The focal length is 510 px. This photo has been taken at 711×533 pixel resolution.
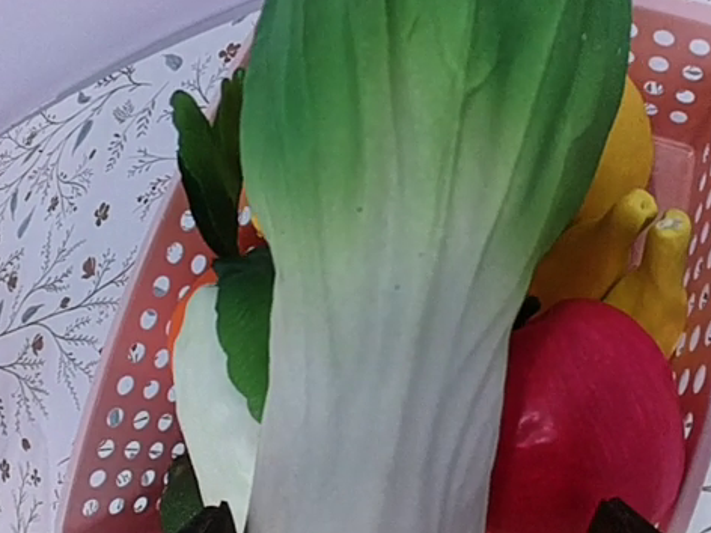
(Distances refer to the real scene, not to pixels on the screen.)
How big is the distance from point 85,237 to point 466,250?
1.109 ft

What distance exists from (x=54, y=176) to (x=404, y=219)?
0.405 metres

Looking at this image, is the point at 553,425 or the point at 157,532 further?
the point at 157,532

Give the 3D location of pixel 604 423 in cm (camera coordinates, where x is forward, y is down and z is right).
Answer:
(9.5, 3.3, 5.1)

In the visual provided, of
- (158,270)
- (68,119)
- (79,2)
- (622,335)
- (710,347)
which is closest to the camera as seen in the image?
(622,335)

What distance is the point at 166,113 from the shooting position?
0.343 metres

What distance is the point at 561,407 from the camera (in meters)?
0.095

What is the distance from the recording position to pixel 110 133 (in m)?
0.364

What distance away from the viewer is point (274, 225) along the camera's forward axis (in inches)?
3.44

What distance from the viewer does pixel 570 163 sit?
0.082 m

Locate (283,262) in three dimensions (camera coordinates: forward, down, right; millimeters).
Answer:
(86, -1, -12)

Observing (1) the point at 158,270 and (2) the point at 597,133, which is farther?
(1) the point at 158,270

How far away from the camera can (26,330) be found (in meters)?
0.339

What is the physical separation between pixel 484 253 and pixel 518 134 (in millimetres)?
20

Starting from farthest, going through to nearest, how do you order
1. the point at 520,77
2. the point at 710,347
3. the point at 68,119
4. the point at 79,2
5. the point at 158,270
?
the point at 68,119 > the point at 79,2 > the point at 158,270 > the point at 710,347 > the point at 520,77

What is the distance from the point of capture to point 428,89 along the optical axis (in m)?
0.075

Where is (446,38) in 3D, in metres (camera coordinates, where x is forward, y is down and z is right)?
(0.073, -0.035, 0.013)

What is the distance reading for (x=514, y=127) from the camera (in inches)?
2.99

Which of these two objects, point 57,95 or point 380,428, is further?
point 57,95

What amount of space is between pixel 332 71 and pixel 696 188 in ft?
0.629

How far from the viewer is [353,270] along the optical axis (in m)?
0.079

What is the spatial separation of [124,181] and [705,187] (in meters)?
0.350

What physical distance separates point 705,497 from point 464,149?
19.4 cm
